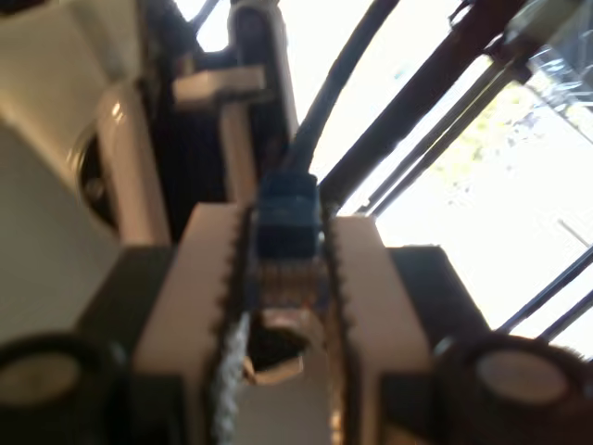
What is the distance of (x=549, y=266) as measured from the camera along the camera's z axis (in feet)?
7.88

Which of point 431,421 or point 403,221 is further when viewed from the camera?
point 403,221

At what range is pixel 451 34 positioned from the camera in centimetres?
217.6

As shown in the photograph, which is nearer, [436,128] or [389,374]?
[389,374]

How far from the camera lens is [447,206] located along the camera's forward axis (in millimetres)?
2555

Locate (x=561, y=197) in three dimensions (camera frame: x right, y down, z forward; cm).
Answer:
(117.2, -12.7, 249.2)

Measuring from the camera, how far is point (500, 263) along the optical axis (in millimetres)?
2496

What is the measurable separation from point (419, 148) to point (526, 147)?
55.1 centimetres

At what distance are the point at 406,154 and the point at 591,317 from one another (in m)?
1.01

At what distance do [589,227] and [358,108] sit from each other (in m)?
1.12

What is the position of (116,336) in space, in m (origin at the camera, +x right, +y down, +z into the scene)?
(-0.021, 0.013, 0.068)

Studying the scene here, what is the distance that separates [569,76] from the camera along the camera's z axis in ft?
8.47

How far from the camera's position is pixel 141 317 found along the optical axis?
71mm

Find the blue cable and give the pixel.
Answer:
(288, 219)

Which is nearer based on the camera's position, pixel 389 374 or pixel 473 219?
pixel 389 374

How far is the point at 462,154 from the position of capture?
253.9cm

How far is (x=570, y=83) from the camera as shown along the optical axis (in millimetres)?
2599

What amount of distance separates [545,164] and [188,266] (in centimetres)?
275.2

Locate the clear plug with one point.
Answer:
(290, 273)
